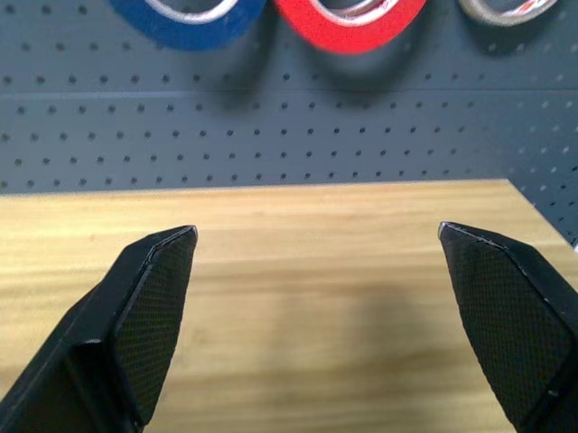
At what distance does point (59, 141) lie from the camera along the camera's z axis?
0.321m

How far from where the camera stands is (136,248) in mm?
79

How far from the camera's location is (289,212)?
0.313 metres

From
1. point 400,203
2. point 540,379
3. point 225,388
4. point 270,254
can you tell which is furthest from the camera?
point 400,203

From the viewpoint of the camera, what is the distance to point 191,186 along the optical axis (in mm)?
357

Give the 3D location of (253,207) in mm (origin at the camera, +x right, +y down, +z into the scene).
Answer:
(-27, -7, 316)

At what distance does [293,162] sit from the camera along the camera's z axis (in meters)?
0.352

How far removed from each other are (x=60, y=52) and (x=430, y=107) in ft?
1.043

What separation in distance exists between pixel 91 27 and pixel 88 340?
0.938ft

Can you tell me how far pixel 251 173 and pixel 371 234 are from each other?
133 mm

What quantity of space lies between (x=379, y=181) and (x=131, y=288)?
339mm

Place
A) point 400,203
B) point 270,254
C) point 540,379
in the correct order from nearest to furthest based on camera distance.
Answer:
point 540,379 < point 270,254 < point 400,203

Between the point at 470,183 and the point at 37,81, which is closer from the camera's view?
the point at 37,81

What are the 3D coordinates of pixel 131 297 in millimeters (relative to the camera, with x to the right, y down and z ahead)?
(-28, 15, 65)

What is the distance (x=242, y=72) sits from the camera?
0.291m

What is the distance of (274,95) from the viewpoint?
307mm

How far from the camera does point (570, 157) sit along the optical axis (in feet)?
1.266

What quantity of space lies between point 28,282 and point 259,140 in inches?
8.53

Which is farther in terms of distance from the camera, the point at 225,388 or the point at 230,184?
the point at 230,184

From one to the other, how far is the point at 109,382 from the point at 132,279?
0.71 inches

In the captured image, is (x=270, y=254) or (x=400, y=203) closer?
(x=270, y=254)

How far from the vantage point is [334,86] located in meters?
0.308

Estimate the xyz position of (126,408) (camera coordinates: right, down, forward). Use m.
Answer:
(-0.029, 0.036, 0.065)
